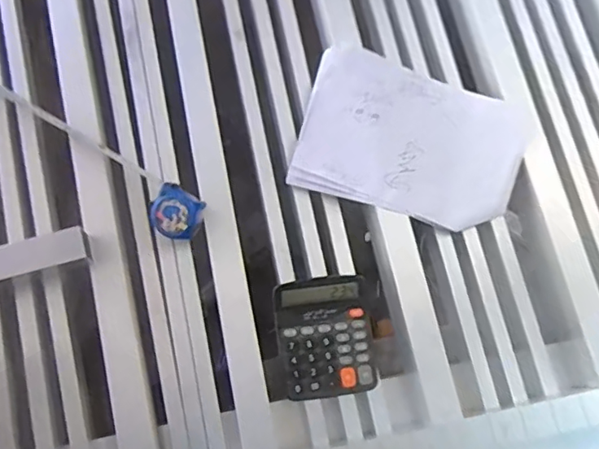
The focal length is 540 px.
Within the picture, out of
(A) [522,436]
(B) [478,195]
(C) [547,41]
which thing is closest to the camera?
(A) [522,436]

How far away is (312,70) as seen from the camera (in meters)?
0.780

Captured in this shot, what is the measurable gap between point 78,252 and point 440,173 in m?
0.477

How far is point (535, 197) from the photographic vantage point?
2.599 ft

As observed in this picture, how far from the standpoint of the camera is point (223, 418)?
672 mm

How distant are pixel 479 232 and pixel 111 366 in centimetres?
52.4

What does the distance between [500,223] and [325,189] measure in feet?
0.810

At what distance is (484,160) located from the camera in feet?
2.483

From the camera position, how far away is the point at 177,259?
0.705 m

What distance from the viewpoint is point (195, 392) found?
27.05 inches

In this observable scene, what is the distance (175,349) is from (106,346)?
0.299ft

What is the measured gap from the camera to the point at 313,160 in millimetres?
731

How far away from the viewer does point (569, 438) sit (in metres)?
0.687

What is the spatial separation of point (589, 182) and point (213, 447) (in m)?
0.643

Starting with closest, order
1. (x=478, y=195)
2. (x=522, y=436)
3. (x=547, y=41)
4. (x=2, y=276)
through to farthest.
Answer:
(x=2, y=276) < (x=522, y=436) < (x=478, y=195) < (x=547, y=41)

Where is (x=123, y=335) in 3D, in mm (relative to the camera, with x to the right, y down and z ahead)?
(-232, 146, 703)

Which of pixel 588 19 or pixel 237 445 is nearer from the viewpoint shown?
pixel 237 445

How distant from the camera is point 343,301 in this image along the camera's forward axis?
2.225ft

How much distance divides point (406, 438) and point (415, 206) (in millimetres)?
292

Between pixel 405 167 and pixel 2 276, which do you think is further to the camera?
pixel 405 167

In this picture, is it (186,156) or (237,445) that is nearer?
(237,445)

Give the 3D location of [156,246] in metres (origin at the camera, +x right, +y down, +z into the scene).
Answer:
(-0.188, 0.029, 0.703)

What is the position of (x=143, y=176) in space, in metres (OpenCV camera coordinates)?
(-0.202, -0.062, 0.695)
